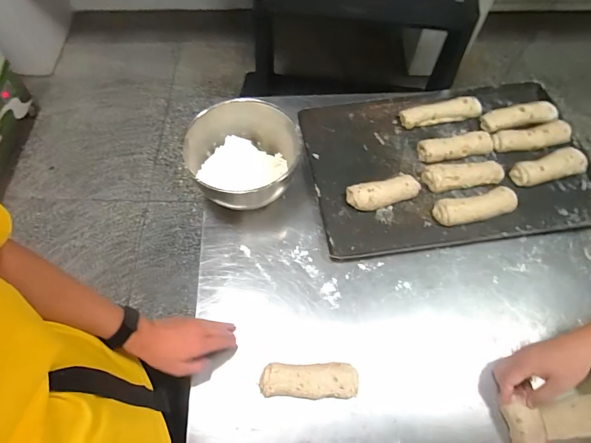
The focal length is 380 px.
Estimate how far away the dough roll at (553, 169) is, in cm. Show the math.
Endpoints: (509, 177), (586, 157)
Physical span: about 16.5 cm
Apparent span = sqrt((586 - 509)^2 + (177 - 157)^2) = 80 px
Depth = focal length * physical span / apparent span = 380 * 16.5 / 80 = 78.4 cm
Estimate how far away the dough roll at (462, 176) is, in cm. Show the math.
Endpoints: (420, 179), (504, 174)
Physical span: about 17.4 cm
Apparent span = sqrt((504 - 420)^2 + (179 - 174)^2) = 84 px
Depth = focal length * physical span / apparent span = 380 * 17.4 / 84 = 78.7 cm
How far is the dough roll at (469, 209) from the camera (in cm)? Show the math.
Endpoints: (432, 216), (517, 197)
Physical span: about 17.2 cm
Apparent span = sqrt((517 - 432)^2 + (216 - 197)^2) = 87 px
Depth = focal length * physical span / apparent span = 380 * 17.2 / 87 = 75.1 cm
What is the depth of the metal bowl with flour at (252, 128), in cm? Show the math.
Endpoints: (182, 154), (301, 154)
Physical span: about 24.0 cm
Apparent span = 301 - 182 = 119 px
Depth = focal length * physical span / apparent span = 380 * 24.0 / 119 = 76.6 cm
